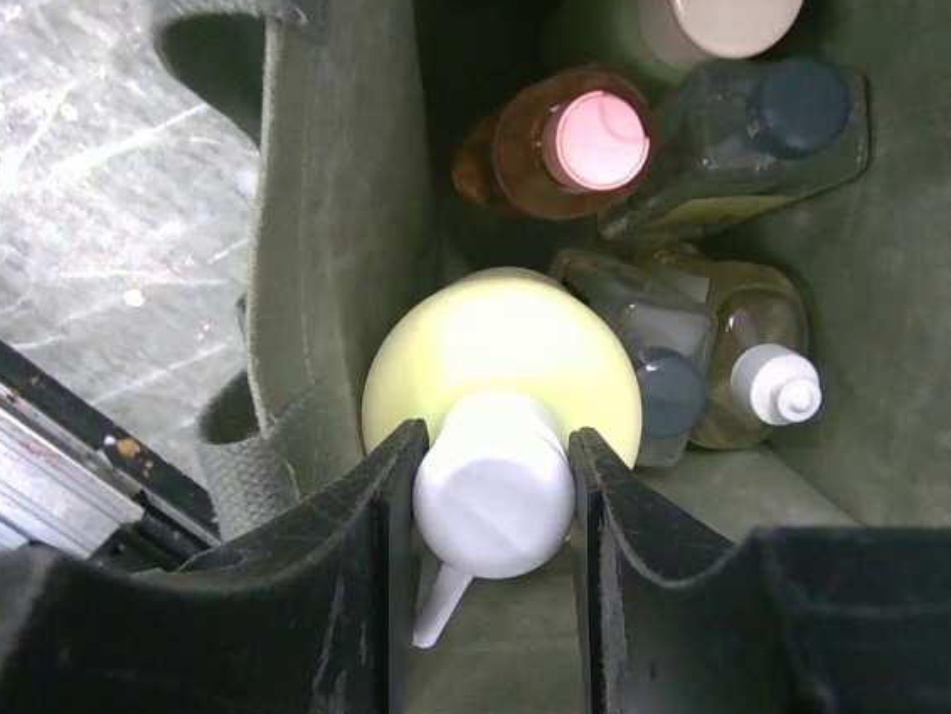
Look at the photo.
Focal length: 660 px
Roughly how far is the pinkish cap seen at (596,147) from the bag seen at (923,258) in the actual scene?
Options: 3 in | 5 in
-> 5 in
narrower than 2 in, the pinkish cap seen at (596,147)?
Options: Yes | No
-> Yes
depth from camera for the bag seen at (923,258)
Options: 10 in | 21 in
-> 10 in
